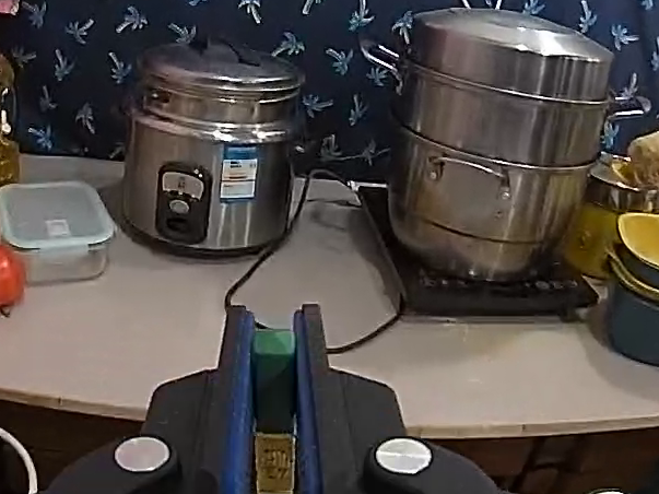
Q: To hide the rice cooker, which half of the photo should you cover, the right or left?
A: Left.
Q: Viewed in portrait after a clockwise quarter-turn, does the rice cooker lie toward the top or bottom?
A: Top.
